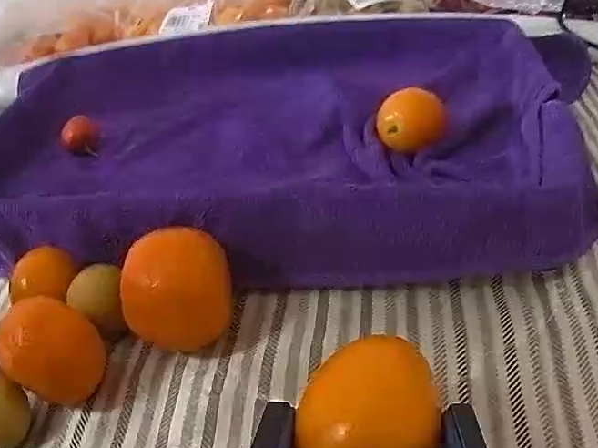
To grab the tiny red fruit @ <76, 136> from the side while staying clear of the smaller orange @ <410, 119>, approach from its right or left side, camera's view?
Left

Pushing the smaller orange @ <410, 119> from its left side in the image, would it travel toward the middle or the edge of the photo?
The edge

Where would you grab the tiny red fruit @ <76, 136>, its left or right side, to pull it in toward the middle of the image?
Right

